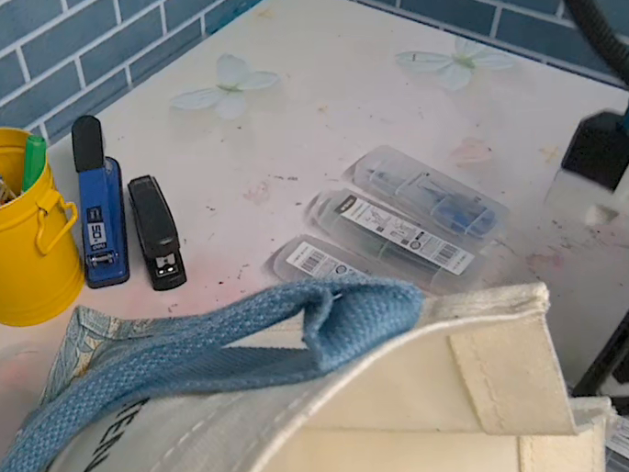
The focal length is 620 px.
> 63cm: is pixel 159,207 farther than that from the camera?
No
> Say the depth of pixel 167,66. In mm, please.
741mm
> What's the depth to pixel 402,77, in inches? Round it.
28in
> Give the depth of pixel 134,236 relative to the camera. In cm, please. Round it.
53cm
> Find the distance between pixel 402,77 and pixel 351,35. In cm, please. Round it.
9cm
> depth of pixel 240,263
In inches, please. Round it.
20in
